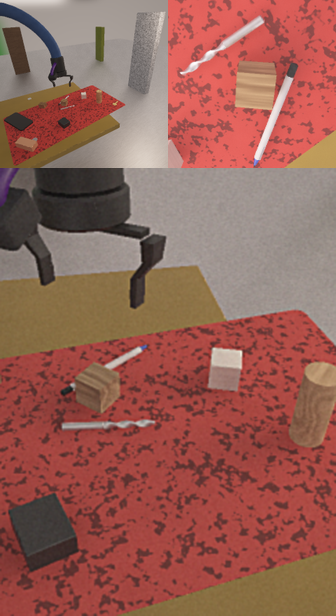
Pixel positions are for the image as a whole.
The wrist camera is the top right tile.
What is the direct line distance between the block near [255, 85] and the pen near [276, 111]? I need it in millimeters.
approx 48 mm
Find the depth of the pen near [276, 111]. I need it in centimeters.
About 23.1 cm from the camera.
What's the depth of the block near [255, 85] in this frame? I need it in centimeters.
Around 19.5 cm.
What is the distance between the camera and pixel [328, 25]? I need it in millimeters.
Roughly 207 mm from the viewpoint.
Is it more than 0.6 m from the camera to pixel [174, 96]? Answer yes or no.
no
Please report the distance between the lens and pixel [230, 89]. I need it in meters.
It's roughly 0.231 m from the lens.
